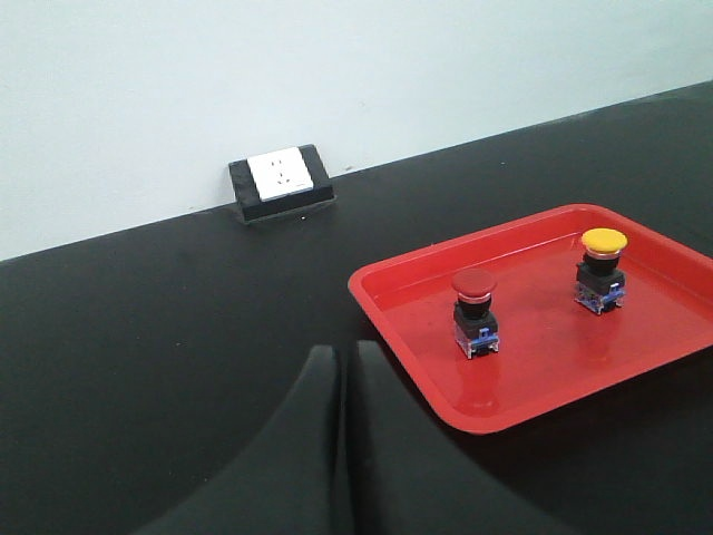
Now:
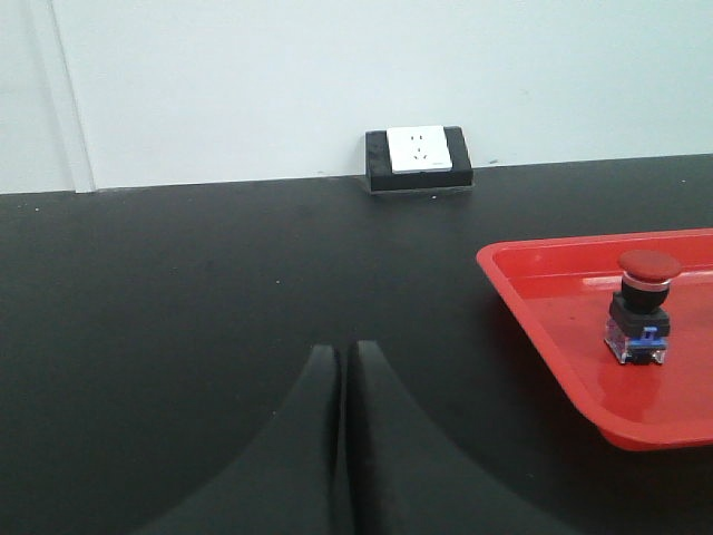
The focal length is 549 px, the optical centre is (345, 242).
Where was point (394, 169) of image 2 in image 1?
[263, 198]
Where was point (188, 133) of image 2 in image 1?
[47, 197]
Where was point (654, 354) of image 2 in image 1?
[491, 346]
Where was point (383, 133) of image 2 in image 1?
[244, 162]
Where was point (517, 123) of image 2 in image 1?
[362, 131]
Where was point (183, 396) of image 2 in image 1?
[117, 485]
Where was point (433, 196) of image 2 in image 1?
[302, 217]
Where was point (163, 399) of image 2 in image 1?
[99, 494]
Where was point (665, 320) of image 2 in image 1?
[493, 321]
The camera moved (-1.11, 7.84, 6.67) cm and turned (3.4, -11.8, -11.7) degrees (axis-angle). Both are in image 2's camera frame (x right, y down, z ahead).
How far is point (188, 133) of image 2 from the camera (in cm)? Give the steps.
Match in image 1: (47, 197)
Lens distortion: small
With the camera's turn undone = (47, 197) rotated by (-3.4, 11.8, 11.7) degrees = (191, 188)
Shift in y = 188 - 133 = 55 px
Pixels from centre = 188 - 242 = -54 px
Depth = (focal length × move down - pixels from centre × move ahead) / shift = (549 × 7.84 - (-54) × 6.67) / 55 = (4304.16 - (-360.18)) / 55 = 4664.34 / 55 = 84.8 cm
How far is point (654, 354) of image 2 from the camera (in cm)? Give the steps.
Match in image 1: (491, 346)
Lens distortion: small
With the camera's turn undone = (491, 346) rotated by (-3.4, 11.8, 11.7) degrees = (593, 432)
Shift in y = 432 - 354 = 78 px
Pixels from centre = 432 - 242 = 190 px
Depth = (focal length × move down - pixels from centre × move ahead) / shift = (549 × 7.84 - 190 × 6.67) / 78 = (4304.16 - 1267.3) / 78 = 3036.86 / 78 = 38.9 cm
